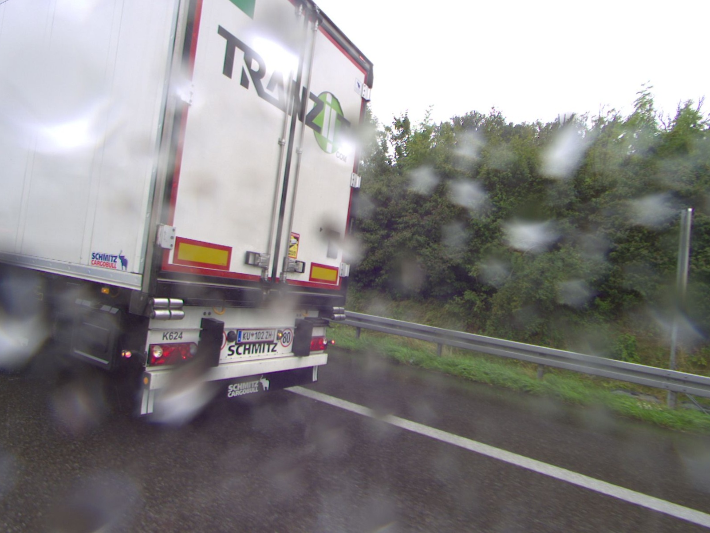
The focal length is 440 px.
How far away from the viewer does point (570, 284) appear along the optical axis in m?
11.3

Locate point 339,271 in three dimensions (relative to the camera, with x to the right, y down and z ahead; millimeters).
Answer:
(-186, 58, 5151)

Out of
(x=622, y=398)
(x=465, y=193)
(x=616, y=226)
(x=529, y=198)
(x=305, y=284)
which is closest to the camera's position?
(x=305, y=284)

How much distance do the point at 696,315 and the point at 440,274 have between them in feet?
20.0

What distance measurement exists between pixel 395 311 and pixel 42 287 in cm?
1029

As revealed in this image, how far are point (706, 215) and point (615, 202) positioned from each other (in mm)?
2355

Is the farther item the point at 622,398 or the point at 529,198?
the point at 529,198

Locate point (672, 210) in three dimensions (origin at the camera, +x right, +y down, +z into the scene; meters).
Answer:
(7.58, -1.29, 10.47)

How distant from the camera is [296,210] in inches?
171

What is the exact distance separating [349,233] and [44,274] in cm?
300

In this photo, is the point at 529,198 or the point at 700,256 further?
the point at 529,198

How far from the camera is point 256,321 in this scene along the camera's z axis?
4.06 m

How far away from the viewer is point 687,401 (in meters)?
8.22

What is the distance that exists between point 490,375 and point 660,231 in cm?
617

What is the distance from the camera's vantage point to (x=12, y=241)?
171 inches

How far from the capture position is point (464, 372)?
27.3 ft

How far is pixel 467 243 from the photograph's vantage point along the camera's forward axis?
1260 cm

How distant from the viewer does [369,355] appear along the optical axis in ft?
30.7

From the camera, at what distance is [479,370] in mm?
8264

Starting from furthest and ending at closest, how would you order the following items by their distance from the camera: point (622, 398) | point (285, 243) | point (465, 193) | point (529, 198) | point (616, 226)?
1. point (465, 193)
2. point (529, 198)
3. point (616, 226)
4. point (622, 398)
5. point (285, 243)

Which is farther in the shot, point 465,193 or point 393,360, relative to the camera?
point 465,193

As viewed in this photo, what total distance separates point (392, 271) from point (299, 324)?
31.4 ft

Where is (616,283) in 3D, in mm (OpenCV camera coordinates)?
(6668, 417, 11108)
